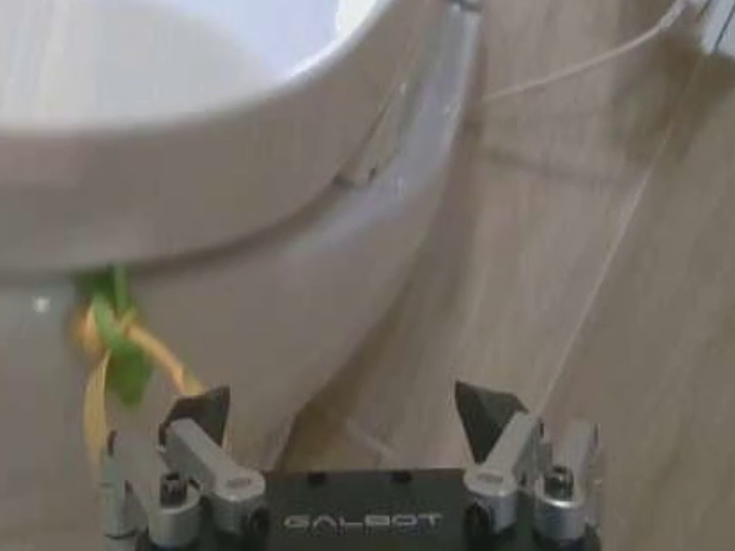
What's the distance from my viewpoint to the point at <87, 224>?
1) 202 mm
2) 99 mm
1
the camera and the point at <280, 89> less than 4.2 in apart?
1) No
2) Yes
1
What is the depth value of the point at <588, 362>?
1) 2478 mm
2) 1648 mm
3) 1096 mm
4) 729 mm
4
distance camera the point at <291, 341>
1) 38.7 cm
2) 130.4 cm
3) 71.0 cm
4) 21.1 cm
1
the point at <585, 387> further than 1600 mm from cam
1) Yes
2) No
2
